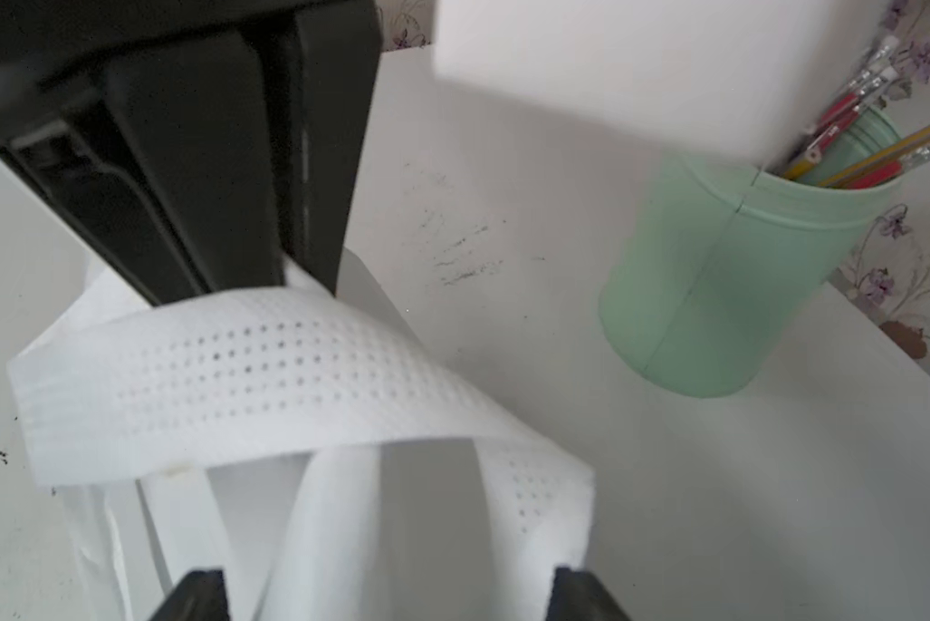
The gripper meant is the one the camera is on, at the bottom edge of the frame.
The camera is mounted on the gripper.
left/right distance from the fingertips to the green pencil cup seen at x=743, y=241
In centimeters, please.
right 17.8
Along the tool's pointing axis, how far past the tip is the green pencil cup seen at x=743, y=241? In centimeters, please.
21.1
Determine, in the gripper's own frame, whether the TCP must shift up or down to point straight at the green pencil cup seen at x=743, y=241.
down
